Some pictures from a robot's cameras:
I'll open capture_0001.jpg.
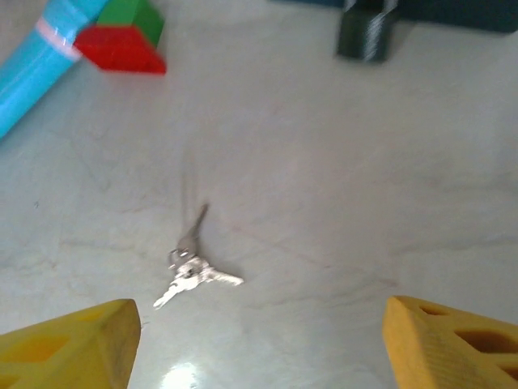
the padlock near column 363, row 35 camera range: 7 inches
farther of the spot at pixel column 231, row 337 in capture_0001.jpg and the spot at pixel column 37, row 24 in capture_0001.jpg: The spot at pixel column 37, row 24 in capture_0001.jpg
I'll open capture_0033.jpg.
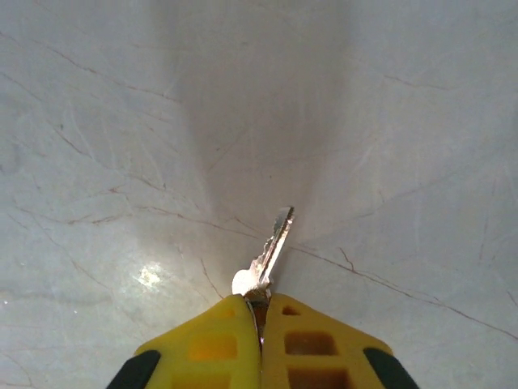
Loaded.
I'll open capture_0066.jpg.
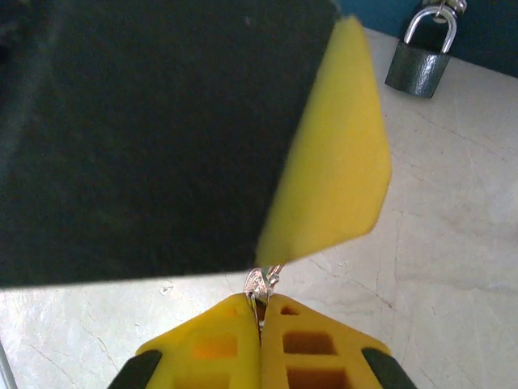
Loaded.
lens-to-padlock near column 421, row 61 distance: 8 inches
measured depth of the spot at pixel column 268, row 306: 3 inches
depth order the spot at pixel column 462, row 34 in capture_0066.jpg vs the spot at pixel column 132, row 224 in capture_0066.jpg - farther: The spot at pixel column 462, row 34 in capture_0066.jpg
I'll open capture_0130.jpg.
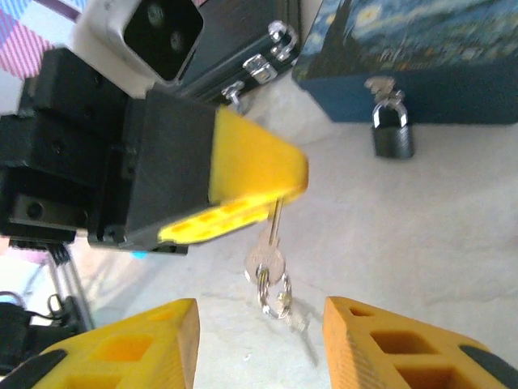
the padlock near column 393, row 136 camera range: 10 inches
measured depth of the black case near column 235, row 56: 16 inches
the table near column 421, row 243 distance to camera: 9 inches
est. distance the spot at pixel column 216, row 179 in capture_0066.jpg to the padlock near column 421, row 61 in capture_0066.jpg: 8 inches
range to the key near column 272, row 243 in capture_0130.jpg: 5 inches
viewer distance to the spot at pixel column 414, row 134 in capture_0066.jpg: 8 inches
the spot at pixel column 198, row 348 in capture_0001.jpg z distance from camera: 8 inches
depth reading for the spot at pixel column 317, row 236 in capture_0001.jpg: 8 inches
